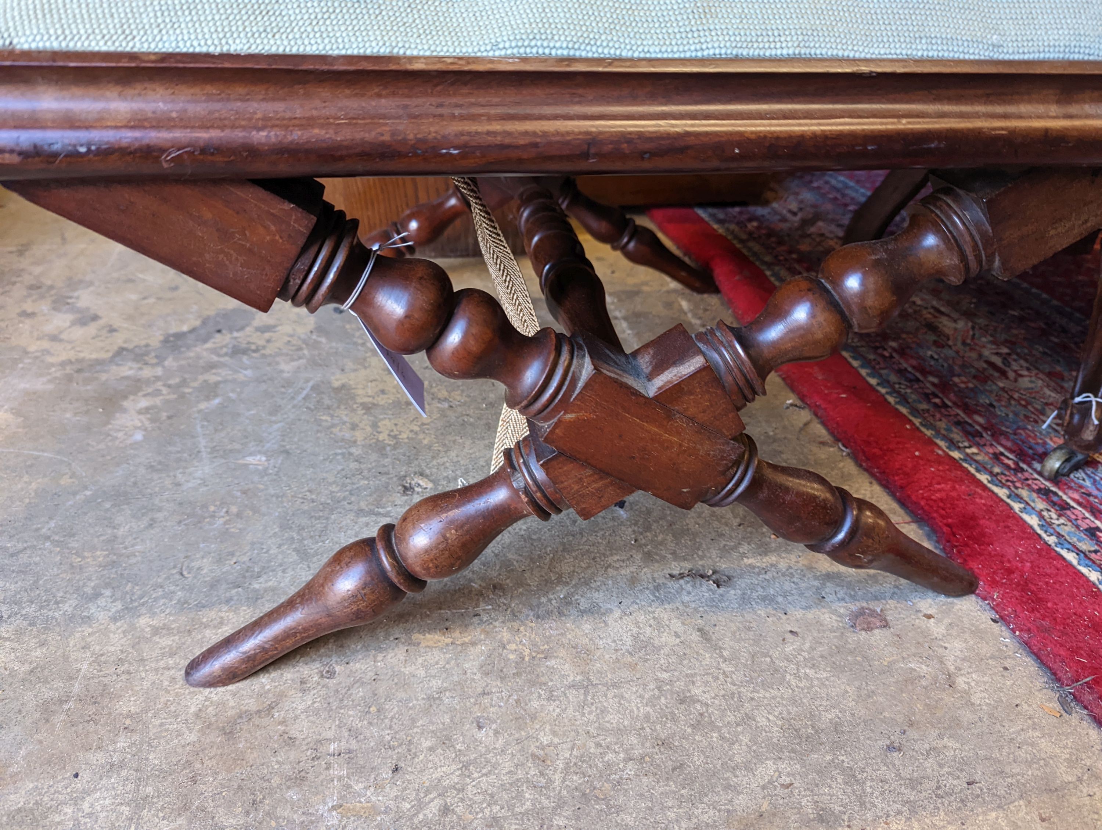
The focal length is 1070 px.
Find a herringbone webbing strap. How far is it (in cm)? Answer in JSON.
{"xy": [507, 297], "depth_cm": 68.3}
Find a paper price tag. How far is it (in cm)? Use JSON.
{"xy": [400, 370], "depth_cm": 55.6}
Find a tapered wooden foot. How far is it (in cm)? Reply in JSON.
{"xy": [386, 567], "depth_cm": 54.9}
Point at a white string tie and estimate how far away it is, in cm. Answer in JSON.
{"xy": [370, 266], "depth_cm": 47.0}
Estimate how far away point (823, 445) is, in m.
0.775
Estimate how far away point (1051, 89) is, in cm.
46.2
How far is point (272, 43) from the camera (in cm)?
40.1
